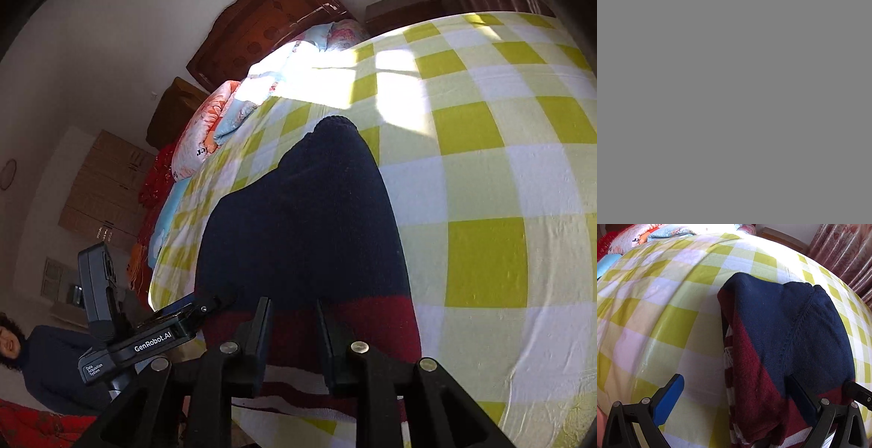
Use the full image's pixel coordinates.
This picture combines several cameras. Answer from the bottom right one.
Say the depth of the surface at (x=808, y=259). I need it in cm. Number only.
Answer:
30.8
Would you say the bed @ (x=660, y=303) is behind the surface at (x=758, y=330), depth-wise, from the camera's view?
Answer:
Yep.
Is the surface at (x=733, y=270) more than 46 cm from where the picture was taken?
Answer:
Nope.
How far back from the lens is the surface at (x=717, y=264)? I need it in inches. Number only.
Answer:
8.3
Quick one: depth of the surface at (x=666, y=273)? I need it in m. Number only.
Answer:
0.184
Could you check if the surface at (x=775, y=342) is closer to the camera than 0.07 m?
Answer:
Nope.
